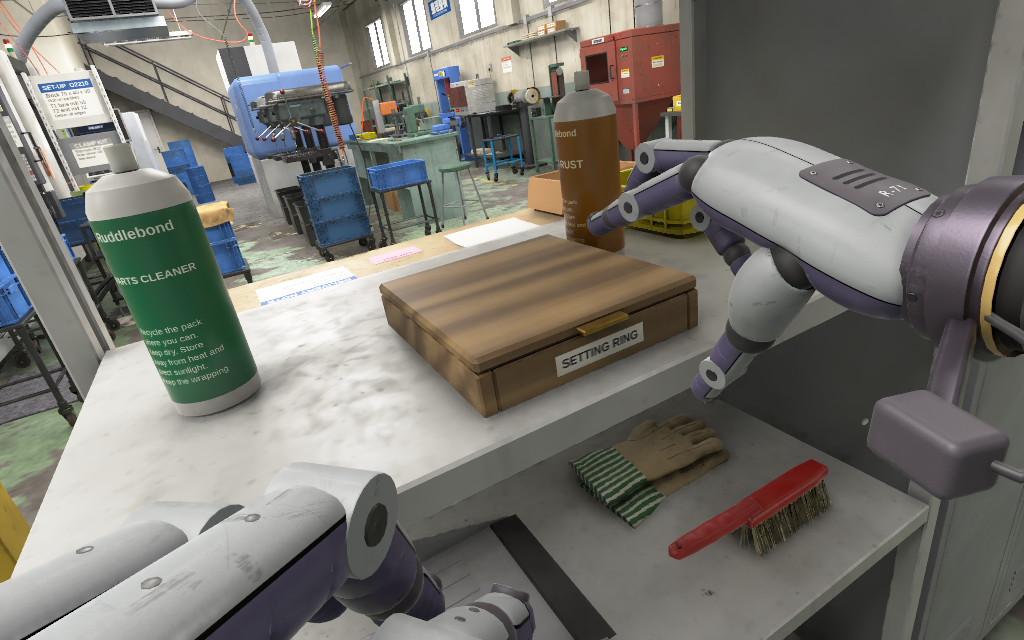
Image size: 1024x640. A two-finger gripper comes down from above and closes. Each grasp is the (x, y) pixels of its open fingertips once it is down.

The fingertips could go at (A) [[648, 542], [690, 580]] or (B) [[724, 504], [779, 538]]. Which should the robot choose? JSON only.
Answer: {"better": "B", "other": "off_balance"}

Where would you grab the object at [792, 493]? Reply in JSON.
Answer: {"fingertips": [[734, 501], [776, 536]]}

